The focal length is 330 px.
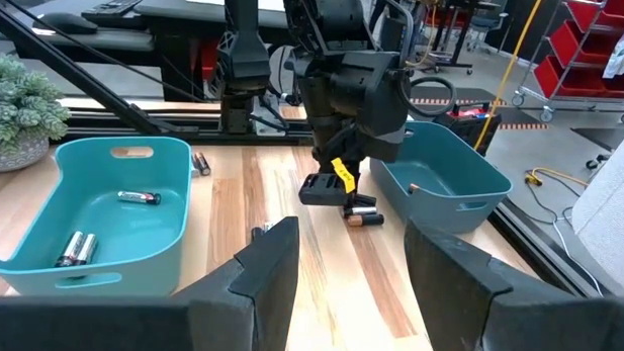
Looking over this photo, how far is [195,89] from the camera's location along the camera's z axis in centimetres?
91.1

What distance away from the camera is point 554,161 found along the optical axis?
259.1 cm

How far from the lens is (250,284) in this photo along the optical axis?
2.48 inches

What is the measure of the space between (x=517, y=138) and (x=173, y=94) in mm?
2994

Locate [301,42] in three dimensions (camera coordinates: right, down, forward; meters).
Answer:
(-0.011, -0.140, 0.345)

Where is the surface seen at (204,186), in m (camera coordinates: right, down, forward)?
(-0.154, 0.016, 0.474)

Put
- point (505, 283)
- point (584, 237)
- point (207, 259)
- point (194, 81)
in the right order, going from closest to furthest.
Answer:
point (505, 283), point (584, 237), point (207, 259), point (194, 81)

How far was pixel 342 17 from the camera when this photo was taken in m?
0.331

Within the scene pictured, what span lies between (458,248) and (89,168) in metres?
0.443

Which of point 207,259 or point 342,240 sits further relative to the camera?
point 342,240

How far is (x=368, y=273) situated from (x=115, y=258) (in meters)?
0.278

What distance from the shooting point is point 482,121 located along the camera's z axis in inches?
81.89

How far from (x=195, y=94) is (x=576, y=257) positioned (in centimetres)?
199.8

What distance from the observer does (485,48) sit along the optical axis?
520.1 centimetres

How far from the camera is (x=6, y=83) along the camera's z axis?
387 millimetres

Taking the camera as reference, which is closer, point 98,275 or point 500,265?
point 500,265

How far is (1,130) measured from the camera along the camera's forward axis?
382 millimetres

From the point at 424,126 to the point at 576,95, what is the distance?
12.252 feet

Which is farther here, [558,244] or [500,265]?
[558,244]

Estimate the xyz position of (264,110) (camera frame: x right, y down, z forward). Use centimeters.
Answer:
(-8.9, -12.2, 62.0)

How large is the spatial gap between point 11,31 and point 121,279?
0.385m

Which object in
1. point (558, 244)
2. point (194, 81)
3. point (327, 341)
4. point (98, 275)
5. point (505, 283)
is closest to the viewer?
point (505, 283)

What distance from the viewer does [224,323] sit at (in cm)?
4.7
